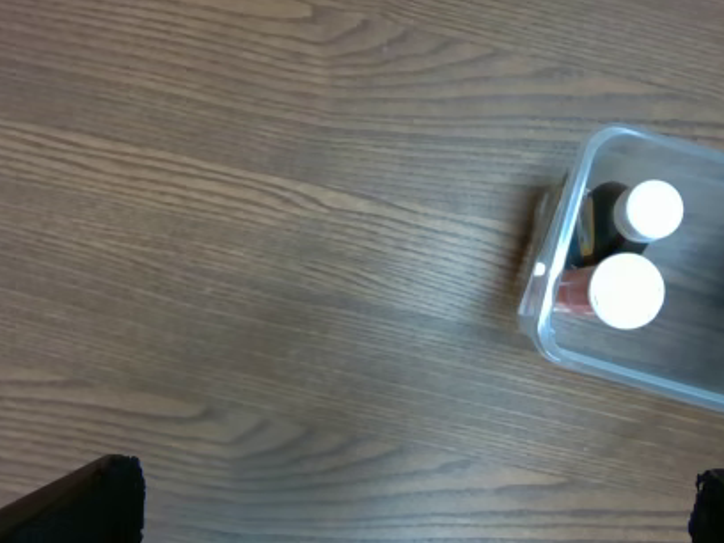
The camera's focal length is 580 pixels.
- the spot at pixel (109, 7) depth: 41 cm
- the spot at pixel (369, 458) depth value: 39 cm
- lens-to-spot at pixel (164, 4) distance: 41 cm
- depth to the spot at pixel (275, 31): 41 cm
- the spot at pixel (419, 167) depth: 40 cm
